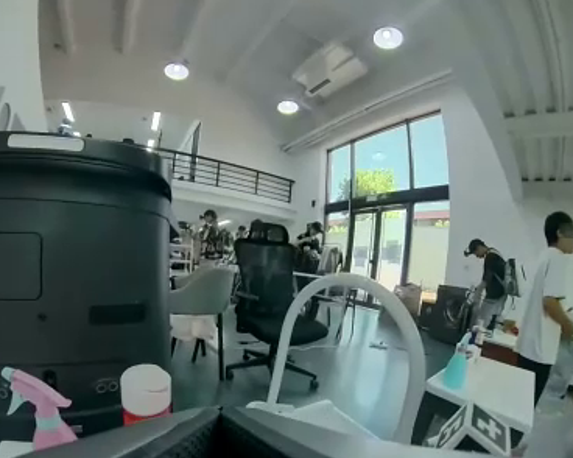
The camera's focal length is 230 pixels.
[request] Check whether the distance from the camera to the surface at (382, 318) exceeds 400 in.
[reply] No
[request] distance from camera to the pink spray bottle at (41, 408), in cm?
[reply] I'd estimate 11.2 cm.
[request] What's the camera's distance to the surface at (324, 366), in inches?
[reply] It's 72.6 in away.
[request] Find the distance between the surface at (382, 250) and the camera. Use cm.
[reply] About 547.5 cm from the camera.
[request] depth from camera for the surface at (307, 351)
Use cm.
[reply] It's roughly 216.6 cm from the lens.
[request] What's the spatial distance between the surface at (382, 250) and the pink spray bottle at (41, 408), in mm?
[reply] About 5904 mm, straight-line.
